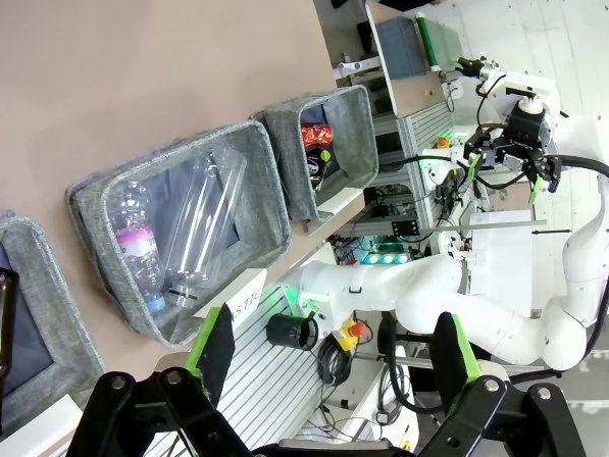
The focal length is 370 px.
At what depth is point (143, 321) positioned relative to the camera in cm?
40.7

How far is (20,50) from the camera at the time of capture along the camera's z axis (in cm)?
33.1

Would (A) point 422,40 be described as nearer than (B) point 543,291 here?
Yes

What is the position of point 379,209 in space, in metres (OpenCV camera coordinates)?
(0.471, -0.118, 2.279)

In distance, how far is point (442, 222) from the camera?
6.559 feet

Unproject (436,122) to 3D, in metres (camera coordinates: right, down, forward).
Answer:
(0.820, -0.660, 2.151)

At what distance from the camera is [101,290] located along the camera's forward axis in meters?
0.43

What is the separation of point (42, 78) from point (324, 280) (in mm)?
764

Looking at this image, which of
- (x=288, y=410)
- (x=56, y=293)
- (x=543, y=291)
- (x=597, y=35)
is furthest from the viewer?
(x=543, y=291)

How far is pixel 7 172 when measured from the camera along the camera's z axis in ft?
1.10

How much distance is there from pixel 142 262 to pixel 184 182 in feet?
0.46

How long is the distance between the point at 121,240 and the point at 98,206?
12.9cm

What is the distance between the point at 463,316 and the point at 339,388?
24.80 inches

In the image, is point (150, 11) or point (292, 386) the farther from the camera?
point (292, 386)

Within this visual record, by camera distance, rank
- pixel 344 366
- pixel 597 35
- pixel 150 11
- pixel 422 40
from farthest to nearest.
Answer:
pixel 597 35 > pixel 422 40 > pixel 344 366 > pixel 150 11

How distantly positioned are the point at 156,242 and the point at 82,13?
1.171 feet

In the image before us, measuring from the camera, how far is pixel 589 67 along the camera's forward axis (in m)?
2.40

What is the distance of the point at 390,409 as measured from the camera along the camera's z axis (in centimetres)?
119.2

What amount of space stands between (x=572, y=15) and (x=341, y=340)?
3488 mm

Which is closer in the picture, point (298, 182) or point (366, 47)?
point (298, 182)

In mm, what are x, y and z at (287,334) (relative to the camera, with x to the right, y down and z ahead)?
(-42, 251, 858)

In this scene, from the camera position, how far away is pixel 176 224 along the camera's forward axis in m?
0.53

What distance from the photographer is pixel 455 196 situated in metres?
2.19
